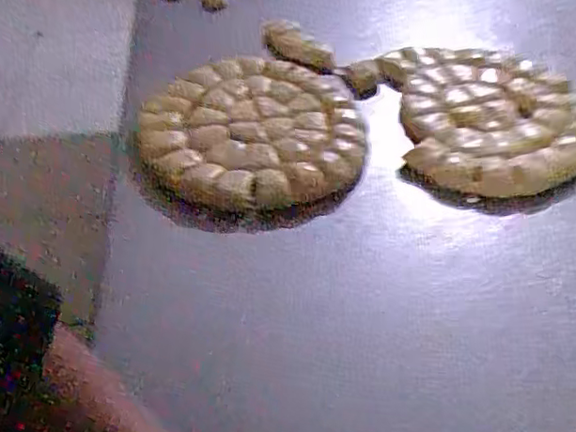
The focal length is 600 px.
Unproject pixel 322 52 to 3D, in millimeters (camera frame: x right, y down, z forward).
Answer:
(49, -232, 850)

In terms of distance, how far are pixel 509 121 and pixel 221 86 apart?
362 millimetres

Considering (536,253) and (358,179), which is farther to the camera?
(358,179)

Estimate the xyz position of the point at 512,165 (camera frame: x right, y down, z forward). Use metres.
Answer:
(0.249, -0.056, 0.667)

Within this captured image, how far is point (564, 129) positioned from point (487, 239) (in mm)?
217

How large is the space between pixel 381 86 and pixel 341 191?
224 mm

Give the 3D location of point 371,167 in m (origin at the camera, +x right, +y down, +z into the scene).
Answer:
(0.092, -0.053, 0.664)

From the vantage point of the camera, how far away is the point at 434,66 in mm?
824

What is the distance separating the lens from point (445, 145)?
70.0 centimetres

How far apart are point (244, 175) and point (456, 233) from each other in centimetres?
23.0

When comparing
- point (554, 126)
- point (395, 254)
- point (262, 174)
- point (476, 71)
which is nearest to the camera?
point (395, 254)

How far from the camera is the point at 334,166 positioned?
25.86 inches

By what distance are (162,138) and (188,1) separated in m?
0.402

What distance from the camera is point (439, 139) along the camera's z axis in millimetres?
710

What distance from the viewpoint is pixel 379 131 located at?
2.412ft

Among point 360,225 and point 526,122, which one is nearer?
point 360,225

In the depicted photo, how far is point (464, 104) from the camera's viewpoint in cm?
75.2

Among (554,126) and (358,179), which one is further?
(554,126)

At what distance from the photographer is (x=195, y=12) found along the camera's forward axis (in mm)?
1016

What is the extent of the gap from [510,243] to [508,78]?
0.983 feet

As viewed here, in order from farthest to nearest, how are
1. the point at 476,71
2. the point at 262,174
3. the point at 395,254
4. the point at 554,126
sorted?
the point at 476,71 > the point at 554,126 > the point at 262,174 > the point at 395,254

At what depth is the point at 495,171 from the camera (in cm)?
66.7

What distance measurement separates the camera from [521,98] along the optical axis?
760 mm
